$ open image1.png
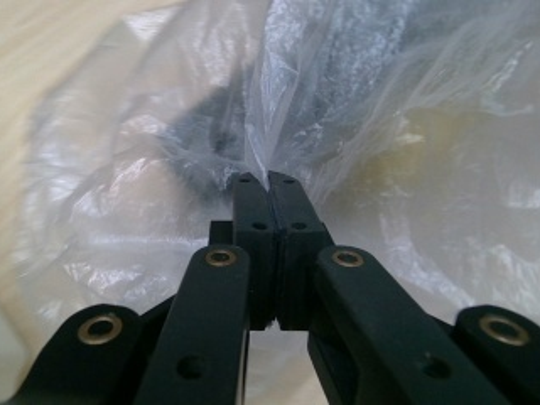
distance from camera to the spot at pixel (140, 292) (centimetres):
16.3
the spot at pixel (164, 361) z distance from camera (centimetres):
5.0
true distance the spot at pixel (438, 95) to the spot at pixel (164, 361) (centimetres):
19.4
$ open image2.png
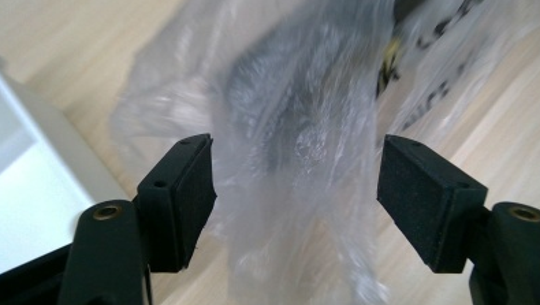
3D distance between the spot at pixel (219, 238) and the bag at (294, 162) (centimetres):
8.0
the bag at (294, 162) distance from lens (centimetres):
22.1
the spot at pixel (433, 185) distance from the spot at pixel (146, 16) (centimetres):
31.4
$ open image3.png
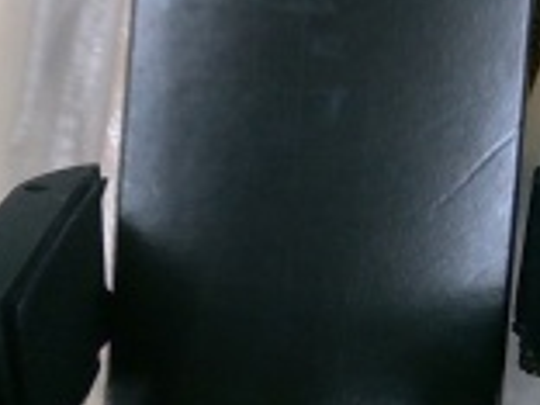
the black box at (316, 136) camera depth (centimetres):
9.5
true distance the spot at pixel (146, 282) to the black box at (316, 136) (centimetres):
2.8
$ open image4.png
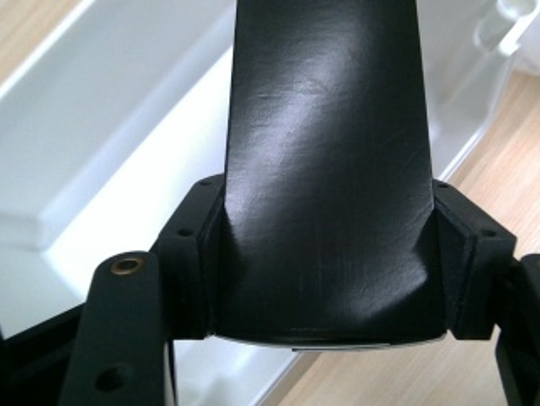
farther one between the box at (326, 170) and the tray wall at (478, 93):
tray wall
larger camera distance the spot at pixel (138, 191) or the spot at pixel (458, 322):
spot at pixel (138, 191)
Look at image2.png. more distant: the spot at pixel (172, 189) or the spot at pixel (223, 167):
spot at pixel (223, 167)
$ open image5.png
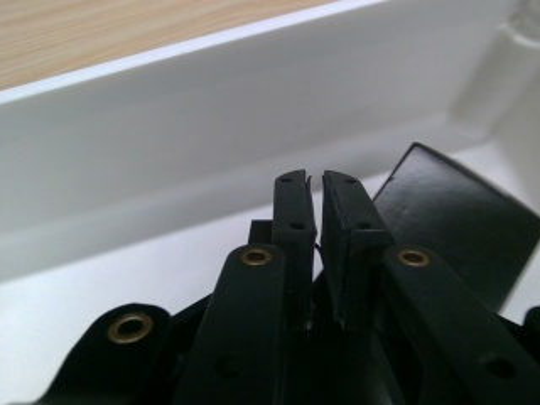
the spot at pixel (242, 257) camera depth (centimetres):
7.6
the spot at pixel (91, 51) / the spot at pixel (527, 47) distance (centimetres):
22.2
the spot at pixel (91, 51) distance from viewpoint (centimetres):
22.0
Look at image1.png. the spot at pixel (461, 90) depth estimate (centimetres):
19.6
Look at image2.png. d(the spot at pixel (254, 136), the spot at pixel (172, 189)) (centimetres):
15.9
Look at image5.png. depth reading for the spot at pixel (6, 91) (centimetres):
11.7
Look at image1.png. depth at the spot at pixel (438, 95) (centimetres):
19.6
